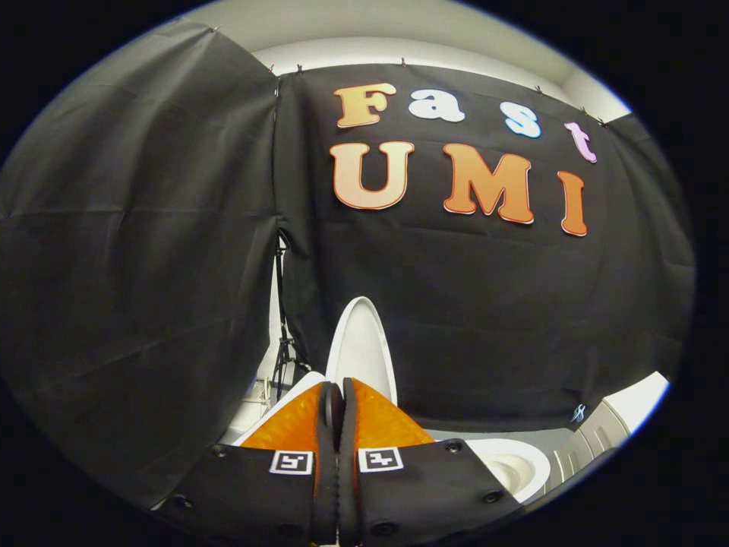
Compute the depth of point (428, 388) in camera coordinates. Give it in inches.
about 41 in

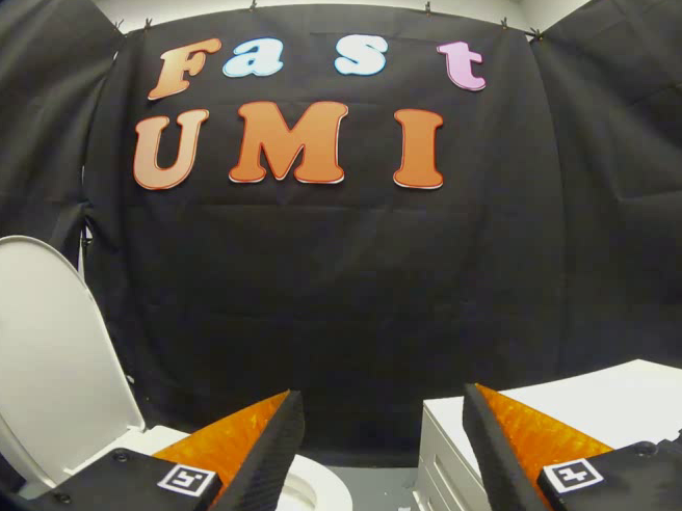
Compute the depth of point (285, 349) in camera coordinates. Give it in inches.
about 44 in

